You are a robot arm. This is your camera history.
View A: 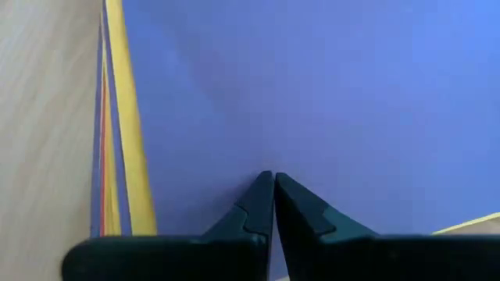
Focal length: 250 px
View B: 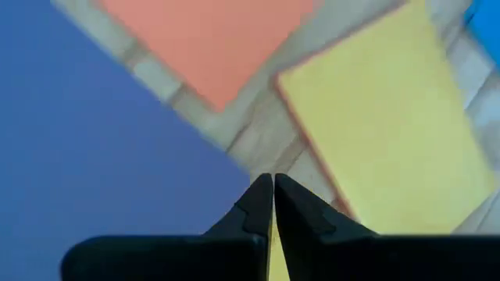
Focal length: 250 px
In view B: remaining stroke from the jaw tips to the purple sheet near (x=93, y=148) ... 121 mm
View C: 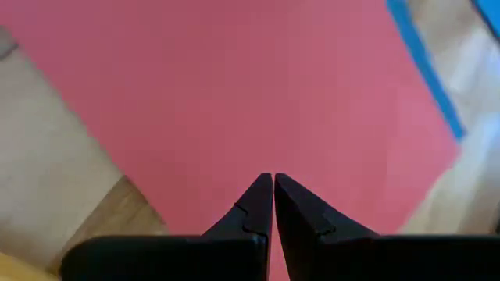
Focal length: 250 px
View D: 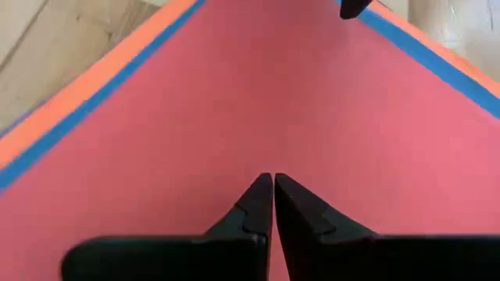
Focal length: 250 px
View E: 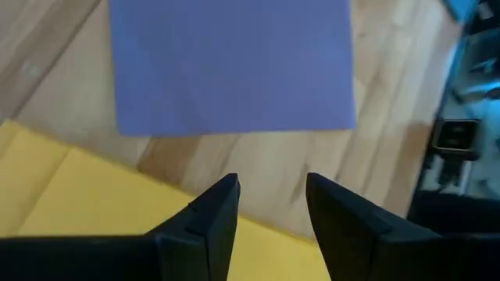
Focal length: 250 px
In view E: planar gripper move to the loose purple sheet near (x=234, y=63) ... left: 25 mm and up: 46 mm
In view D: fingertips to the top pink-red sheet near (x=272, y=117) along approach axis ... 39 mm
